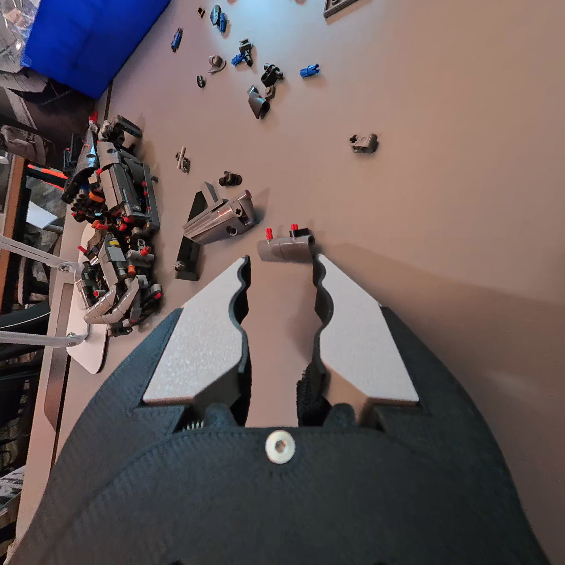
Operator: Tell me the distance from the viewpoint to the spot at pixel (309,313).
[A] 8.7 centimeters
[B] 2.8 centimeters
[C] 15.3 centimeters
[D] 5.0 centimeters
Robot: [C]
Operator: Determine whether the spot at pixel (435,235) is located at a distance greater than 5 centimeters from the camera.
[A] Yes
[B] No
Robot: [A]
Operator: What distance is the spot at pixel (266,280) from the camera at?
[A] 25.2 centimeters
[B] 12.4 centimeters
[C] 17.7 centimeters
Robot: [C]
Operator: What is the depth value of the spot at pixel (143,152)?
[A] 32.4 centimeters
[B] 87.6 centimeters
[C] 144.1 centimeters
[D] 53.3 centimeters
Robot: [A]
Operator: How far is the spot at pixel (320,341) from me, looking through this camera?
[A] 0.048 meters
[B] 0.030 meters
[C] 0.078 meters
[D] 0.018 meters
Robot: [C]
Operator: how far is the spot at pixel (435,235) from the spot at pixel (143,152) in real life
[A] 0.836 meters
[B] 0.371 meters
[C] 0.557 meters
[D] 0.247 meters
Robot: [B]
